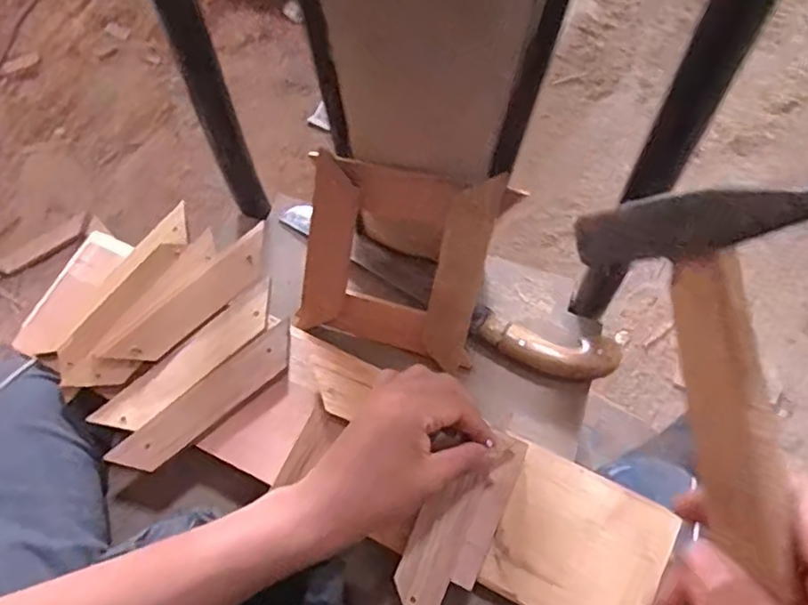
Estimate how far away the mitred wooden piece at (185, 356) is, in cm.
49.7
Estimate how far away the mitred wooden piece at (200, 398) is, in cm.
48.2
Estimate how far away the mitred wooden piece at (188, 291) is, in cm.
50.9
